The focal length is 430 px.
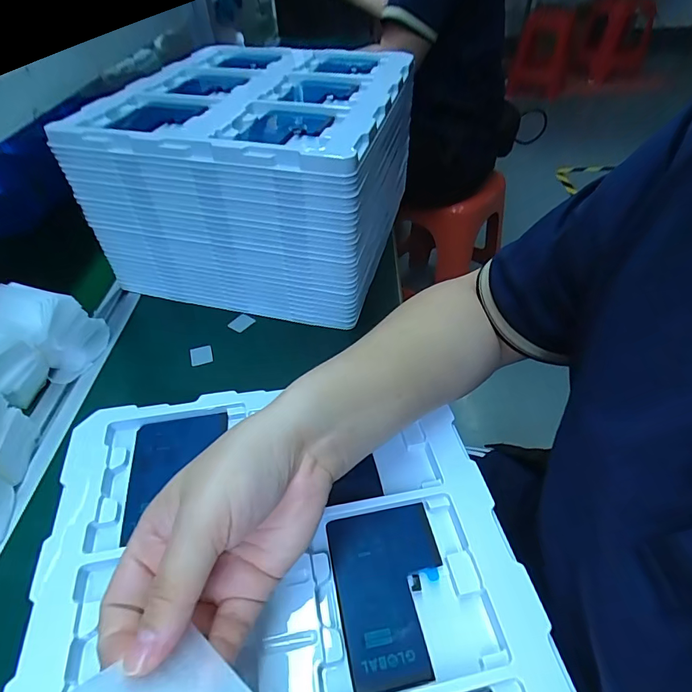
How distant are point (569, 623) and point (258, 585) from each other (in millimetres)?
165

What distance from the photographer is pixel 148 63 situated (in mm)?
1435

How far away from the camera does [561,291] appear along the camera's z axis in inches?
10.55

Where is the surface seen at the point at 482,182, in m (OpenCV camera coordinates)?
(0.369, -0.441, 1.148)

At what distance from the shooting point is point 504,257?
0.323 m

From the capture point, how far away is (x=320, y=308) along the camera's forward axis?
434 mm

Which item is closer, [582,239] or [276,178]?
[582,239]

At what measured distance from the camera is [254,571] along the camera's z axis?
0.684 ft

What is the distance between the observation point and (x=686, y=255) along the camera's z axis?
0.634 feet

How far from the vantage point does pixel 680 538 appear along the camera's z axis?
17.8 cm

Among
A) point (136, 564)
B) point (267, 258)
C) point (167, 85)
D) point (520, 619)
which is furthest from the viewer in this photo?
point (167, 85)

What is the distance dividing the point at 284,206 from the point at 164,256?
0.162 meters

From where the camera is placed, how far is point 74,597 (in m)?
0.241

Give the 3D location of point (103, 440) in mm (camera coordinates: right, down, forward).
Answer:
(-176, 68, 308)

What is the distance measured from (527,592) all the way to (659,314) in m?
0.168

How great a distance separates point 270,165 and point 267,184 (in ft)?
0.050

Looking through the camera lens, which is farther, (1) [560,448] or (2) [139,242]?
(2) [139,242]

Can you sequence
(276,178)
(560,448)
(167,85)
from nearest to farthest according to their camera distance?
1. (560,448)
2. (276,178)
3. (167,85)

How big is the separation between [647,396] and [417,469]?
0.153 meters

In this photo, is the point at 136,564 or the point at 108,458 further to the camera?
the point at 108,458

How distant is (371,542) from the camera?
0.267 meters

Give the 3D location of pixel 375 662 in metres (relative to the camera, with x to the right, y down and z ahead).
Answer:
(0.016, 0.167, 0.225)

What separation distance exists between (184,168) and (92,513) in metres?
0.274
